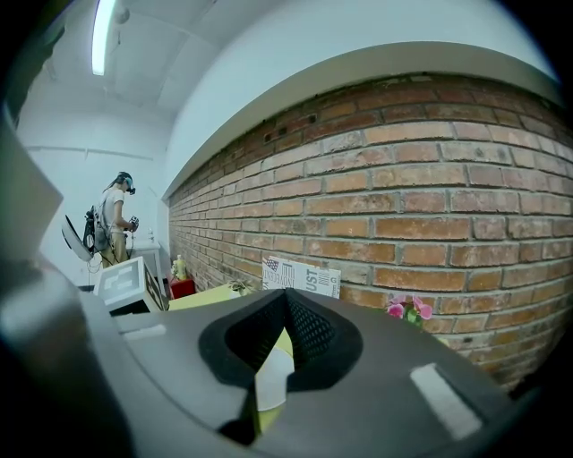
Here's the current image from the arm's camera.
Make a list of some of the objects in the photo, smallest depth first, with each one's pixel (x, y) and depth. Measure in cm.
1. pink flower: [396, 309], 17.3 cm
2. white box: [277, 273], 39.3 cm
3. red container: [178, 288], 91.7 cm
4. yellow bottle: [179, 265], 97.3 cm

